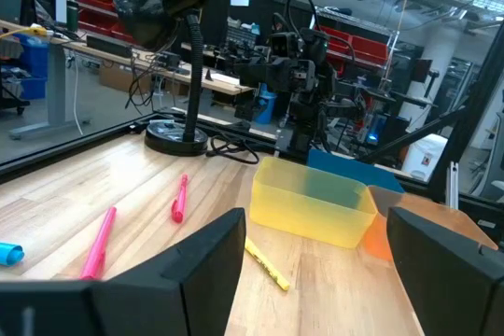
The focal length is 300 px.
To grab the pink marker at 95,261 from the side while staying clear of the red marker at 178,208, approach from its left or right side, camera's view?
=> Left.
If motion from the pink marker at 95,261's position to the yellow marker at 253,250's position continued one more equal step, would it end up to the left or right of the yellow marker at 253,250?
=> Right.
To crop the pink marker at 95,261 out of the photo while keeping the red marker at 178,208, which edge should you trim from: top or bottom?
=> Bottom.
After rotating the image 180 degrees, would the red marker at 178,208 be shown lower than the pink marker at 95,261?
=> Yes.
